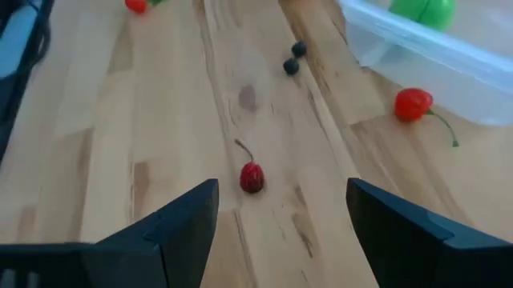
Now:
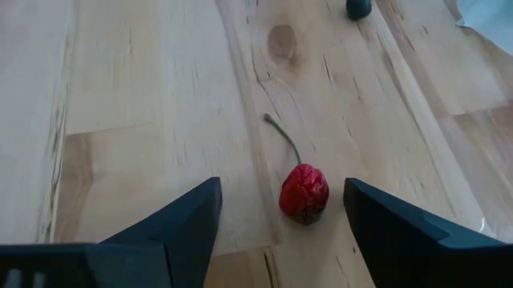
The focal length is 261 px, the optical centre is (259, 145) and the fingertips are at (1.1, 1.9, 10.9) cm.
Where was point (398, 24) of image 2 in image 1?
[320, 73]
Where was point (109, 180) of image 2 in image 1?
[158, 184]
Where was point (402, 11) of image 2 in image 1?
[323, 64]
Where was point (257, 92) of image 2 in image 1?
[232, 128]
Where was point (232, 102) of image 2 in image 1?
[218, 135]
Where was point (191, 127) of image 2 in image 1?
[197, 152]
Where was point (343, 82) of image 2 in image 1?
[282, 115]
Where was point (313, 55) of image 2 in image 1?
[264, 102]
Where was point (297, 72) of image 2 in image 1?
[255, 113]
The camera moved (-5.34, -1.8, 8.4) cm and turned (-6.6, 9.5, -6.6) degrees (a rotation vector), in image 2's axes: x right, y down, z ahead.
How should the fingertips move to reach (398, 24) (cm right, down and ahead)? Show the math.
In image 1: (320, 73)
Lens distortion: small
Without the rotation = (320, 73) rotated by (6.6, -9.5, 6.6) degrees = (287, 47)
Parallax in x = 287 - 398 = -111 px
Pixels from centre = 287 - 259 = 28 px
Depth = (focal length * move right - pixels from centre * move ahead) / parallax = (261 * (-5.34) - 28 * 8.4) / (-111) = (-1393.74 - 235.2) / (-111) = -1628.94 / (-111) = 14.7 cm
Right of the camera: about 8.0 cm
Down from the camera: about -6.9 cm
From the fingertips = (right, down, depth) - fingertips = (8.0, -6.9, 14.7) - (1.1, 1.9, 10.9) = (6.9, -8.8, 3.8) cm
Would closing now pinch that exact spot? no
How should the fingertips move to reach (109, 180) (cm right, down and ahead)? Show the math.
In image 1: (158, 184)
Lens distortion: small
Without the rotation = (158, 184) rotated by (6.6, -9.5, 6.6) degrees = (103, 140)
Parallax in y = 140 - 180 = -40 px
Pixels from centre = 140 - 145 = -5 px
Depth = (focal length * move down - pixels from centre * move ahead) / parallax = (261 * (-1.8) - (-5) * 8.4) / (-40) = (-469.8 - (-42)) / (-40) = -427.8 / (-40) = 10.7 cm
Right of the camera = (x - centre x) * depth / focal length = (109 - 259) * 10.7 / 261 = -6.1 cm
Down from the camera = (y - centre y) * depth / focal length = (180 - 145) * 10.7 / 261 = 1.4 cm
From the fingertips = (right, down, depth) - fingertips = (-6.1, 1.4, 10.7) - (1.1, 1.9, 10.9) = (-7.2, -0.5, -0.2) cm
Would closing now pinch that exact spot? no
